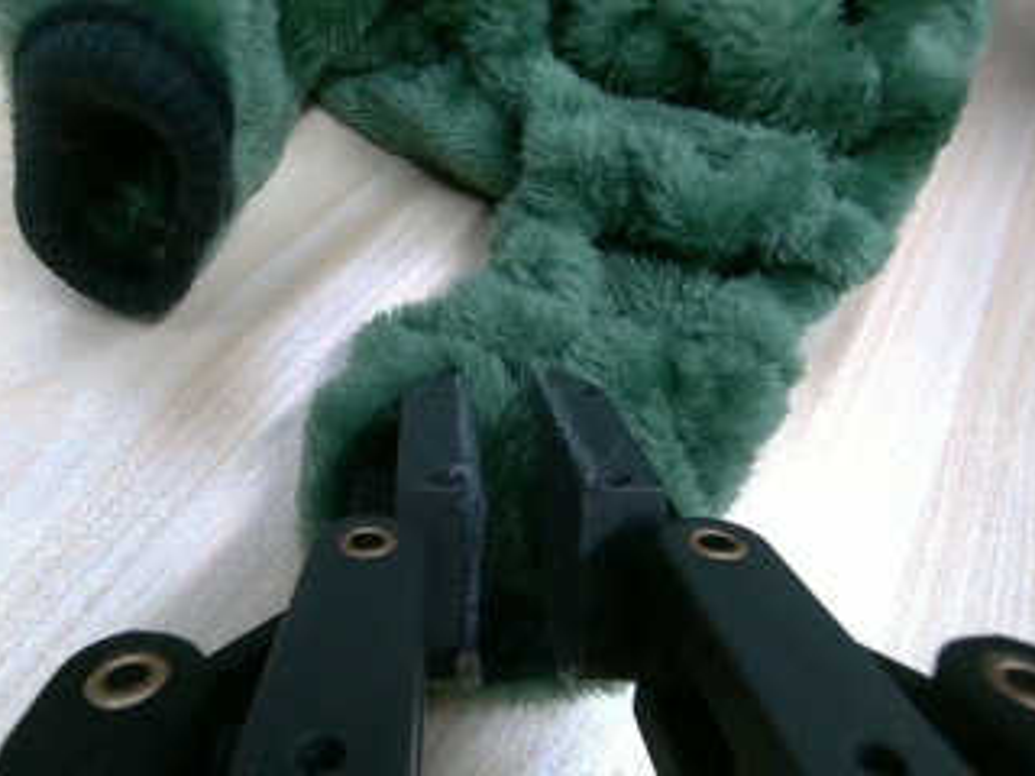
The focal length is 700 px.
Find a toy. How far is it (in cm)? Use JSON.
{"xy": [697, 140], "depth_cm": 12.5}
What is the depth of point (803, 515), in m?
0.125
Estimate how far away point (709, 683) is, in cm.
5.7
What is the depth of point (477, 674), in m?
0.075
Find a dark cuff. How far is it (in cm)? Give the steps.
Pixel: (121, 95)
Edges: (17, 160), (228, 160)
Apparent size = 228 - 17 = 211 px
Actual size ~ 2.8 cm
Distance from the camera = focal length * actual size / apparent size = 700 * 2.8 / 211 = 9.3 cm
